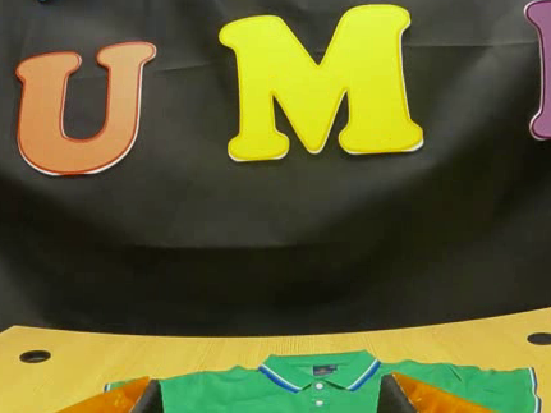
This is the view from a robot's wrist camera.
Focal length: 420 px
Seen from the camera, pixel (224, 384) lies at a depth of 50.9 cm.
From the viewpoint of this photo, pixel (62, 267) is 73.6 cm away.
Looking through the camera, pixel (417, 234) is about 67.5 cm away.
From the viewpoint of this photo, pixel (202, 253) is 71.8 cm away.
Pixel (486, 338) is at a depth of 57.2 cm.
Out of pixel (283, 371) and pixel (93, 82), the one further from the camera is pixel (93, 82).
